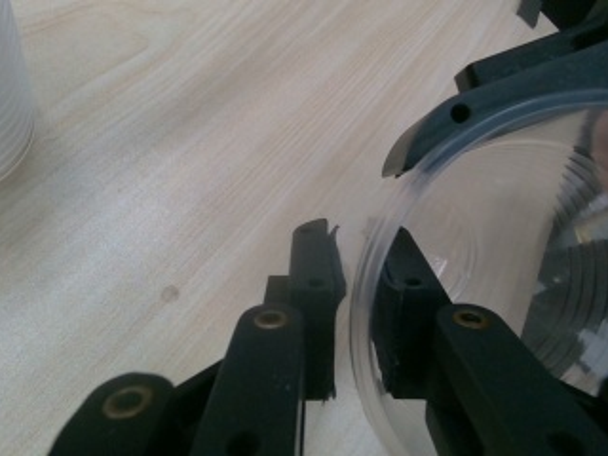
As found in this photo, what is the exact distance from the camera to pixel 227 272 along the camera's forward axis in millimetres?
162

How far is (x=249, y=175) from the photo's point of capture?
0.181 meters

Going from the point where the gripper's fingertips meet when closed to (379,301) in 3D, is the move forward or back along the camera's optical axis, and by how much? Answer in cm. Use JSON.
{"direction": "back", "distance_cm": 3.1}

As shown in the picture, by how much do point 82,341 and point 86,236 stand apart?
3.6cm

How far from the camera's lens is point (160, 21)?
0.189 metres

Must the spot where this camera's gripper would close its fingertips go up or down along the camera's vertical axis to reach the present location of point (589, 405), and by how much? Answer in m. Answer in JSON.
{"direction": "down", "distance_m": 0.018}

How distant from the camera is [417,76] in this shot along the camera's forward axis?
253 millimetres

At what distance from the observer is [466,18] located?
302 millimetres

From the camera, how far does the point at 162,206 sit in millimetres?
160

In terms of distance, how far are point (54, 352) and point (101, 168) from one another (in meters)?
0.067

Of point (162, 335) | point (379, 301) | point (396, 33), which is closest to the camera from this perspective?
point (379, 301)

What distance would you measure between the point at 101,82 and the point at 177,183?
5.2cm

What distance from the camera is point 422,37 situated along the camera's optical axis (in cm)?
27.0

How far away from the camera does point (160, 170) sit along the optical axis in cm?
16.5

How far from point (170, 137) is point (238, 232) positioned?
1.92 inches

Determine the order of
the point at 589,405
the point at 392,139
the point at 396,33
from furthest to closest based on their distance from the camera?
the point at 396,33 → the point at 392,139 → the point at 589,405

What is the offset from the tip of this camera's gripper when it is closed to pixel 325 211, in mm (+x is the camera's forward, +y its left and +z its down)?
(78, 1, -15)

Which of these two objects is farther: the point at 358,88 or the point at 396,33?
the point at 396,33

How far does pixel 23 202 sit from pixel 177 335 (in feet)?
0.228

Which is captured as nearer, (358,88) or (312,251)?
(312,251)

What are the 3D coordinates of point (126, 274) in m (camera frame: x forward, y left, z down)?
(0.146, 0.063, 0.016)

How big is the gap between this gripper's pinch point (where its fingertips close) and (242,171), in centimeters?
8.3

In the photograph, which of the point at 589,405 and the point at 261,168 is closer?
the point at 589,405

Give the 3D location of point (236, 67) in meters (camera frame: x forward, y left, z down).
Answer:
(0.198, 0.032, -0.077)

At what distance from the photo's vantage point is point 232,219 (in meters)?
0.170

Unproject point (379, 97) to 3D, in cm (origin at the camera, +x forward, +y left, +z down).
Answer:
(23.3, -4.2, -7.4)
